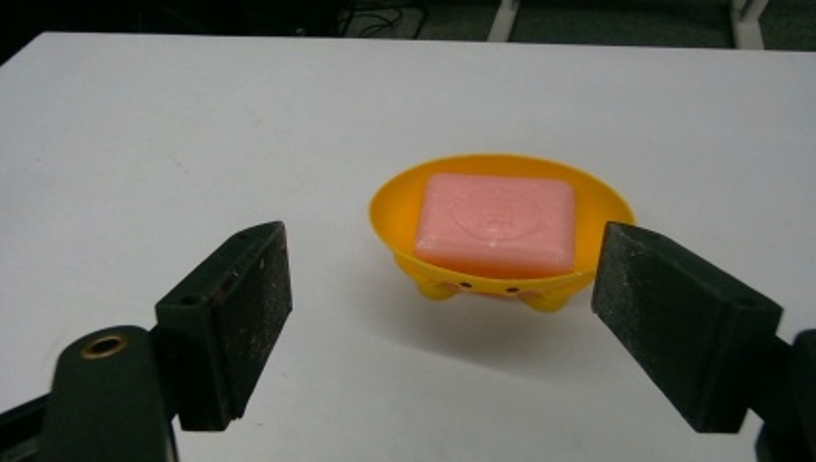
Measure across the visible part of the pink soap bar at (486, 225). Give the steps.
Physical span ≈ 7.3 cm
Edge pixels: (421, 222), (574, 231)
Span in the image = sqrt((574 - 421)^2 + (231 - 222)^2) = 153 px
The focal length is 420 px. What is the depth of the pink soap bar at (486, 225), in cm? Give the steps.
Depth = focal length * physical span / span in the image = 420 * 7.3 / 153 = 20.0 cm
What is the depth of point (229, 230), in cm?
29.8
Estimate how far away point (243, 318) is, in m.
0.077
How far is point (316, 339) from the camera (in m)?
0.242
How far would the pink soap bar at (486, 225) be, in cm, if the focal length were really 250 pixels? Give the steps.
Depth = focal length * physical span / span in the image = 250 * 7.3 / 153 = 11.9 cm
